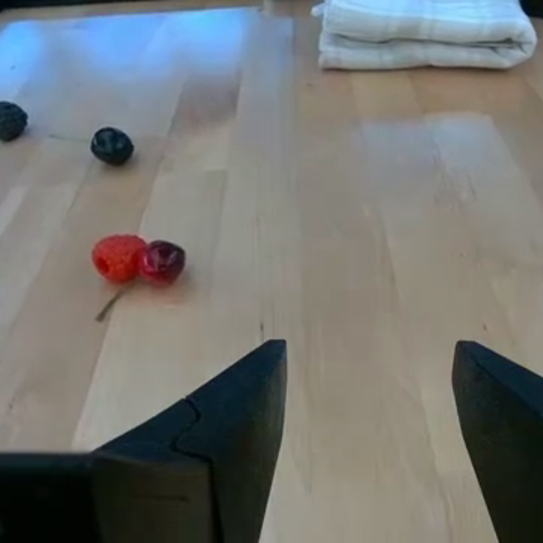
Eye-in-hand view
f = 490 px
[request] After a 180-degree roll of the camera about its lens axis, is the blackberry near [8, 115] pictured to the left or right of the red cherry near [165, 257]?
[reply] right
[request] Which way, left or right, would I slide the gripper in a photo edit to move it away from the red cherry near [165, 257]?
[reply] right
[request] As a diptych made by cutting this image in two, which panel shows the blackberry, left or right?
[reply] left
